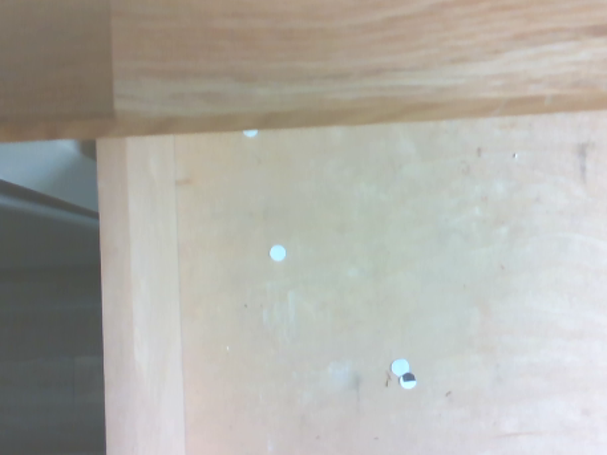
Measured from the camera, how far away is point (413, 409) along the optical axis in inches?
15.53

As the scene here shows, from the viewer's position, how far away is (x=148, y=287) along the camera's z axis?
34.3 centimetres

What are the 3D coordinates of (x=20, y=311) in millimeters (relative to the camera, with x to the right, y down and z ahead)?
(-423, 126, 1228)

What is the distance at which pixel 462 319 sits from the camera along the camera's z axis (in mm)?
395

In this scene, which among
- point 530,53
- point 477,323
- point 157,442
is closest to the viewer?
point 530,53

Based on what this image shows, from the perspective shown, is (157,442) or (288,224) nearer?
(157,442)

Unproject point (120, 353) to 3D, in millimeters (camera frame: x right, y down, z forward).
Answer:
(-71, 49, 317)

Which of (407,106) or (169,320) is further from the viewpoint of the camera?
(169,320)

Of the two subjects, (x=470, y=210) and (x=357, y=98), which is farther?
(x=470, y=210)

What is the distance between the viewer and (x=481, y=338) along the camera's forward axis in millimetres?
394

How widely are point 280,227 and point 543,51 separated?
0.692 feet

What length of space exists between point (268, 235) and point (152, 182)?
6.9 cm

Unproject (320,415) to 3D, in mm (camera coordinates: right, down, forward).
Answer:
(9, 93, 397)

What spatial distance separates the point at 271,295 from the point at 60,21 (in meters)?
0.210

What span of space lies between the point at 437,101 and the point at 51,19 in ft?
0.340

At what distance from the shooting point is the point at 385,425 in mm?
395

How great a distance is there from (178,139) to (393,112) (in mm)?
211

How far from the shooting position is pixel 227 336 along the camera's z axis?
40.0 centimetres

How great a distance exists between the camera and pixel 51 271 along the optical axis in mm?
1221

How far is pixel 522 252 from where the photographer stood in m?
0.395

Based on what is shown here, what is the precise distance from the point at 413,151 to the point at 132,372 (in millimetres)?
174

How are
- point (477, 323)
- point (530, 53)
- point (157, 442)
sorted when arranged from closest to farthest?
1. point (530, 53)
2. point (157, 442)
3. point (477, 323)

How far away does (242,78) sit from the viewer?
21.3 centimetres
